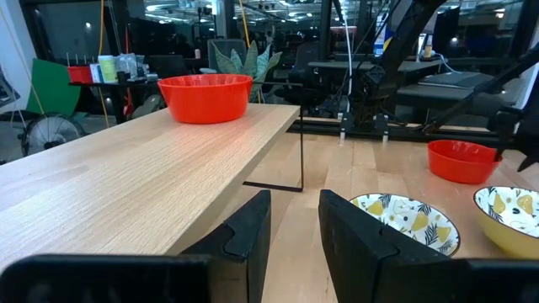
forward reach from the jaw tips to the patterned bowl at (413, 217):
19.8cm.
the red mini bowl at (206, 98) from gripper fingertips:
23.9cm.
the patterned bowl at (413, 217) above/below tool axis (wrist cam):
Down by 13.6cm.
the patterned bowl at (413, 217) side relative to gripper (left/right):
Right.
